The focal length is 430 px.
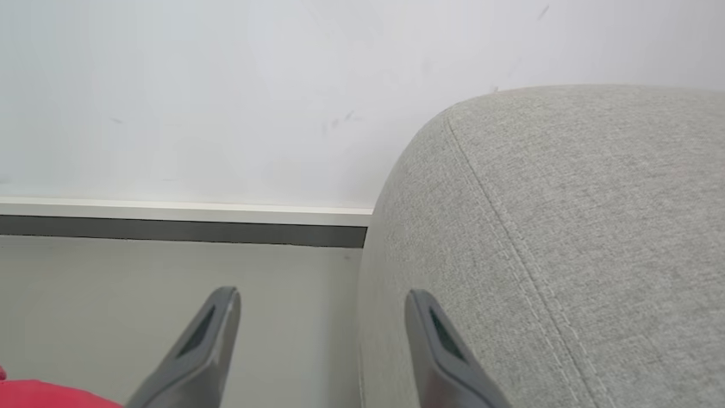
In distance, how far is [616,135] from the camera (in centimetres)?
22.6

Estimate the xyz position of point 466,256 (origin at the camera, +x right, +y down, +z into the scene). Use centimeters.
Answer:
(4.8, 2.4, 19.7)

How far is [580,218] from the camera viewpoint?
0.585 feet

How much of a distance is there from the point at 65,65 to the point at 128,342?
13.47 inches

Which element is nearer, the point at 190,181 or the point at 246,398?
the point at 246,398

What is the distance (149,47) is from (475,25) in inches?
14.68

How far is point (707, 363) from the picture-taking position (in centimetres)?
11.9

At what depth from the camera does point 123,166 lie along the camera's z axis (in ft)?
1.88

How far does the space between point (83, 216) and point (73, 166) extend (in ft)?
0.24

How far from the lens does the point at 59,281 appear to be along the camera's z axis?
1.781 ft

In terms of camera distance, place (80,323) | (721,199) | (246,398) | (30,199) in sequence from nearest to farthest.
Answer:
(721,199) < (246,398) < (80,323) < (30,199)

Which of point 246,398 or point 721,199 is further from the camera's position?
point 246,398

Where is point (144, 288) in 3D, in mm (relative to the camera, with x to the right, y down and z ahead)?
(-306, 115, 555)

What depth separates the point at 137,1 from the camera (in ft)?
1.55

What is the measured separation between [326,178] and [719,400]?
1.727ft

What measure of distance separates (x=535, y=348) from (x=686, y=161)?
4.83 inches

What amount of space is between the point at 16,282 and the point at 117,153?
0.23 meters

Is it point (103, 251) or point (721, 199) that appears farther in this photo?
point (103, 251)

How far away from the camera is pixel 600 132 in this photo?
23.1cm

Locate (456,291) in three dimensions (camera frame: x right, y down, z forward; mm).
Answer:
(42, 39, 189)

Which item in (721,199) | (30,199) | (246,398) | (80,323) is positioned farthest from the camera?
(30,199)

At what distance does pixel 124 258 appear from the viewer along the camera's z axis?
0.60m

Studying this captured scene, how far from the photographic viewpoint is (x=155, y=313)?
0.52 metres
